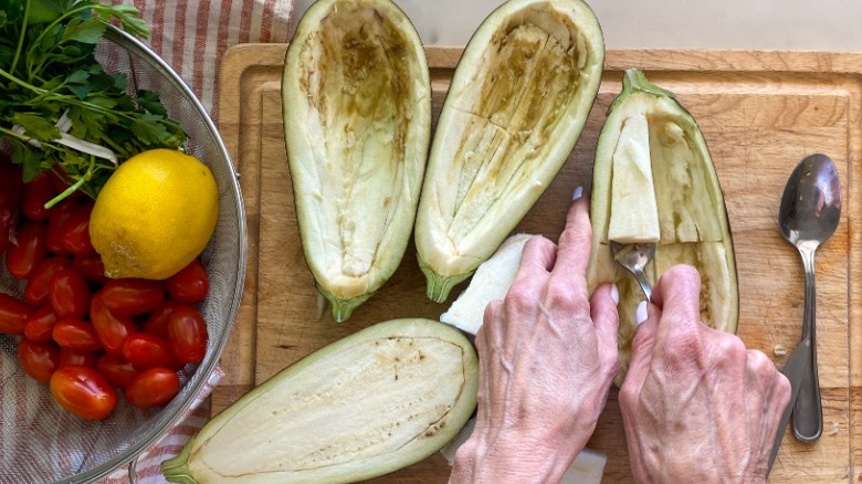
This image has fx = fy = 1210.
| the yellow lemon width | 6.5 centimetres. |
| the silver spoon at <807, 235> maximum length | 17.0 centimetres. |
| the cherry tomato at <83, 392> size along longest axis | 4.1 centimetres. |
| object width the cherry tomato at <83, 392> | 2.9 centimetres. |
